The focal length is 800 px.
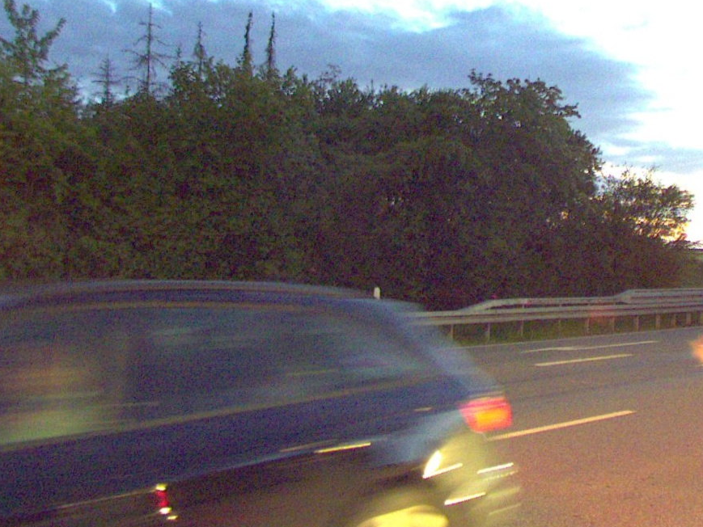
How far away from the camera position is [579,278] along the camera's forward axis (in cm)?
2794

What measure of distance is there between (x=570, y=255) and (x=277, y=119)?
12.8m

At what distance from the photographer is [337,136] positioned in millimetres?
25239

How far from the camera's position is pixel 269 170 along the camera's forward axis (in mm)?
20696

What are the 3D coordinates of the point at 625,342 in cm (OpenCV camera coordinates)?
(620, 171, 1796)

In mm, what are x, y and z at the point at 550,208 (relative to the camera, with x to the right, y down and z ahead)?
(6779, -1789, 27112)

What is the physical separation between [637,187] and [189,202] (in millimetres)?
17648

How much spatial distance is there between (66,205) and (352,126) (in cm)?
989

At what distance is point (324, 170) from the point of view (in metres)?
23.4

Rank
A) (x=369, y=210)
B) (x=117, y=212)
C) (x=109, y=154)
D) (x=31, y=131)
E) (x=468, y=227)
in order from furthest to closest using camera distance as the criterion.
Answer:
1. (x=468, y=227)
2. (x=369, y=210)
3. (x=109, y=154)
4. (x=117, y=212)
5. (x=31, y=131)

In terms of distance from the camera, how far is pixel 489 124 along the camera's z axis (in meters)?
24.8

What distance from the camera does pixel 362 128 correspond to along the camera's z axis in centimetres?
2533

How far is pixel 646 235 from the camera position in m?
30.1

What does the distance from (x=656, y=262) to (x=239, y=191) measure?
1849 centimetres

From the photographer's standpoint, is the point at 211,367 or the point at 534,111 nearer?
the point at 211,367

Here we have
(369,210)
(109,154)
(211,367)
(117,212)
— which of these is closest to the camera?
(211,367)

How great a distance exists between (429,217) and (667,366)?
12.0 meters

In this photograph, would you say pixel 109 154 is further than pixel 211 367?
Yes

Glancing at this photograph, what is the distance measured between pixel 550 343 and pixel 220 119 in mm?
9397

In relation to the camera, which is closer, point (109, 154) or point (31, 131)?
point (31, 131)

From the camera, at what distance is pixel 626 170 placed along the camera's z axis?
97.8ft

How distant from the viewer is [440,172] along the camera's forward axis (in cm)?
2426

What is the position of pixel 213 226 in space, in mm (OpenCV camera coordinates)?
(-3498, -900, 20590)
